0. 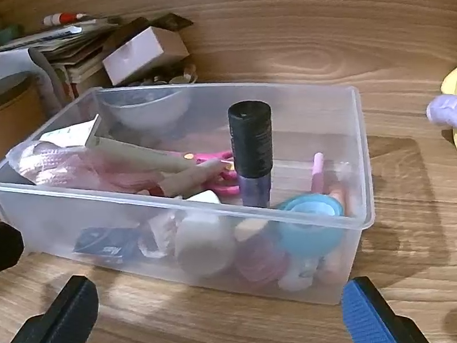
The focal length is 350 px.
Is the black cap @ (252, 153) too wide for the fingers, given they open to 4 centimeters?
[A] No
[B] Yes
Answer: A
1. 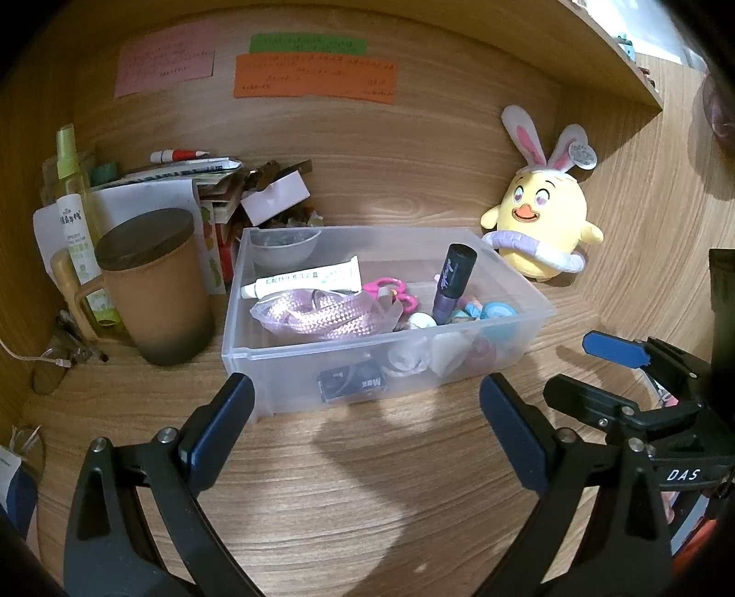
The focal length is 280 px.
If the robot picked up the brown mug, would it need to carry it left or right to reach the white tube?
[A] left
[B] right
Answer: B
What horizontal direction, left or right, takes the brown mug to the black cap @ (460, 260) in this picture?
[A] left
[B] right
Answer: B
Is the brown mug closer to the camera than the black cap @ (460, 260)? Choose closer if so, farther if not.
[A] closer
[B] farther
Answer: A
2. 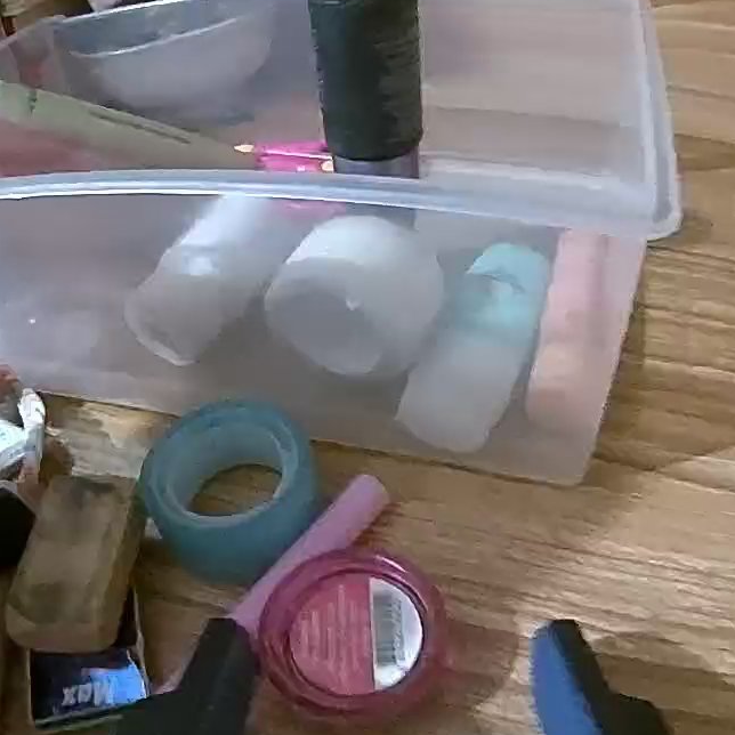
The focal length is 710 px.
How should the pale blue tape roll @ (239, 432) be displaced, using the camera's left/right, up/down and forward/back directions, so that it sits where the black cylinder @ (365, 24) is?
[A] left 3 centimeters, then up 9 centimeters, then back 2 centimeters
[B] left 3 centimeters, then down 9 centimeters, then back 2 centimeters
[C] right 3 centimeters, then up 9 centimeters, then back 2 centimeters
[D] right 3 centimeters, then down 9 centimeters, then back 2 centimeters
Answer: C
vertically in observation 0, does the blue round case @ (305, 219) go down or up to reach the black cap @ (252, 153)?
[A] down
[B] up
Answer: B
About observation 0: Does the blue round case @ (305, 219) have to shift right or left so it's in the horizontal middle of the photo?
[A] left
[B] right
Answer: A
